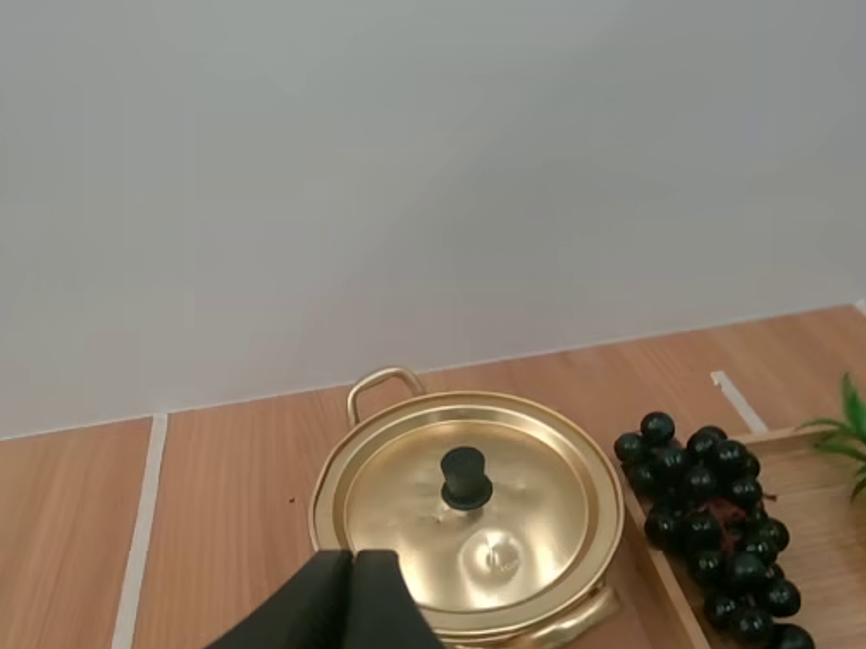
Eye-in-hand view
- what length is the black knob
Roughly is fine.
- 3 centimeters.
- Checking: how far is the black knob from my camera right now? Roughly is fine.
- 35 centimeters.
- In this image, is the black knob narrower than 4 centimeters?
- Yes.
